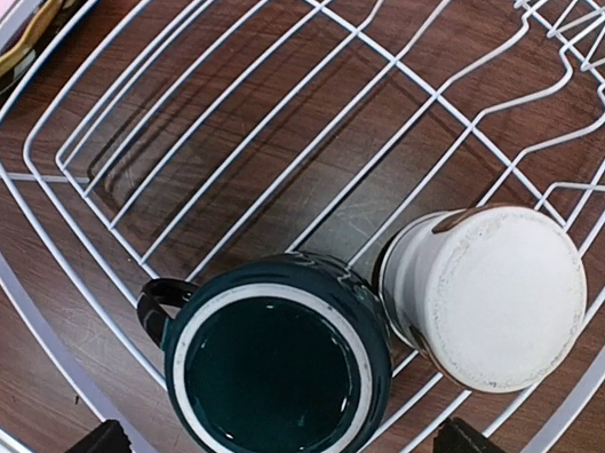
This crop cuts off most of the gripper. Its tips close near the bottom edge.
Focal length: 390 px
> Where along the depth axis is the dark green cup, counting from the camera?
That's 125 millimeters.
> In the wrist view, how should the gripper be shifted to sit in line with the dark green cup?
About 2 millimeters to the left and 3 millimeters up.
